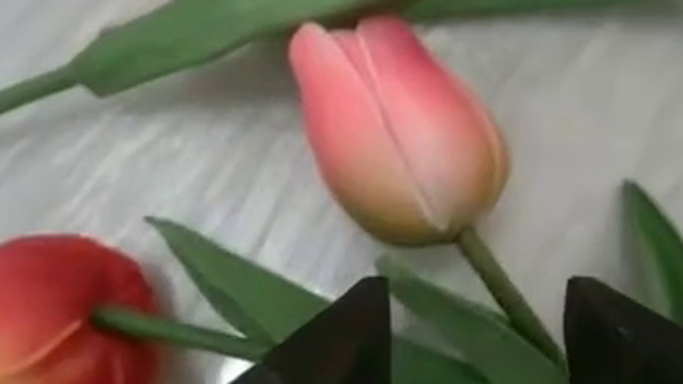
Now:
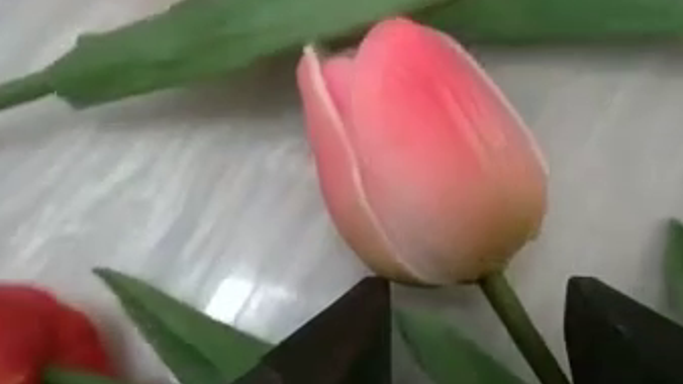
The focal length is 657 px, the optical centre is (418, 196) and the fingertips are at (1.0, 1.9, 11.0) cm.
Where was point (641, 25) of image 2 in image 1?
out of view
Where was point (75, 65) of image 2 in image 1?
[97, 56]
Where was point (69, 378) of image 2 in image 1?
[121, 319]
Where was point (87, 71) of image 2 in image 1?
[108, 60]
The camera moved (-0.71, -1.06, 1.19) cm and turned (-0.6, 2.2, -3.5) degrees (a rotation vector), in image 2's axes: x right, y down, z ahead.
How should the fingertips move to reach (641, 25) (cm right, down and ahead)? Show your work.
In image 1: out of view, so can't triangulate
Depth by eye ≈ 12.4 cm
Right of the camera = (x − centre x) × depth / focal length = (641 − 418) × 12.4 / 657 = 4.2 cm
Down from the camera = (y − centre y) × depth / focal length = (25 − 196) × 12.4 / 657 = -3.2 cm
Offset = (right, down, depth) − fingertips = (4.2, -3.2, 12.4) − (1.0, 1.9, 11.0) = (3.2, -5.1, 1.4) cm
Between the fingers? no
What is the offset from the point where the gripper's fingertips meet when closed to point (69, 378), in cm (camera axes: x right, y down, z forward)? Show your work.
In image 1: (121, 319)
Lens distortion: small
Without the rotation = (121, 319) rotated by (0.6, -2.2, 3.5) degrees = (84, 295)
Disparity in y = 295 − 378 = -83 px
Pixels from centre = 295 − 196 = 99 px
Depth = (focal length × move down − pixels from centre × move ahead) / disparity = (657 × (-1.06) − 99 × 1.19) / (-83) = (-696.42 − 117.81) / (-83) = -814.23 / (-83) = 9.8 cm
Right of the camera = (x − centre x) × depth / focal length = (69 − 418) × 9.8 / 657 = -5.2 cm
Down from the camera = (y − centre y) × depth / focal length = (378 − 196) × 9.8 / 657 = 2.7 cm
Offset = (right, down, depth) − fingertips = (-5.2, 2.7, 9.8) − (1.0, 1.9, 11.0) = (-6.2, 0.8, -1.2) cm
Between the fingers? no
